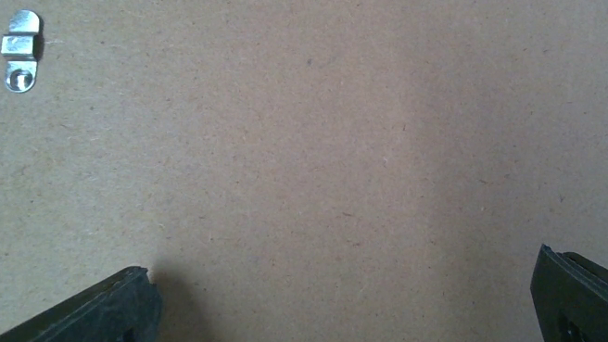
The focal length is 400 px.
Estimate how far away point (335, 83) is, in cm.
12.0
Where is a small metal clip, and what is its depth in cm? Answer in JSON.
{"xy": [19, 47], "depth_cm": 11.2}
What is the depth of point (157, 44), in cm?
11.8
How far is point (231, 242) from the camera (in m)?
0.108
